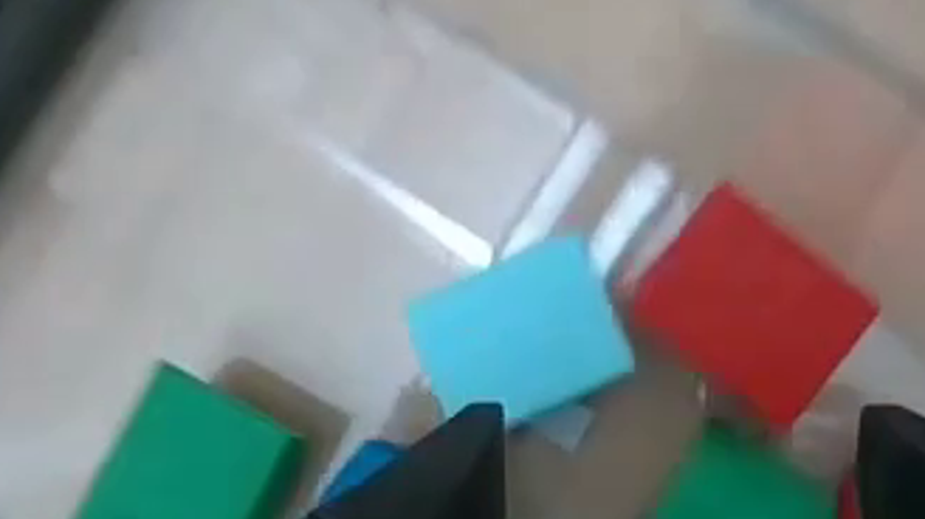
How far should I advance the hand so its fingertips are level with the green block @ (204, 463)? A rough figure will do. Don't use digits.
five centimetres
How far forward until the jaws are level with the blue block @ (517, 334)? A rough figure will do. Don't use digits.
six centimetres
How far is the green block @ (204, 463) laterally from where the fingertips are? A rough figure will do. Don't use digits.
eight centimetres to the left
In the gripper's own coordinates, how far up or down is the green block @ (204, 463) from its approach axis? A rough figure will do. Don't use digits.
three centimetres down
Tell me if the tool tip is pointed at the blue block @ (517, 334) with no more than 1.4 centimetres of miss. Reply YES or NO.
NO
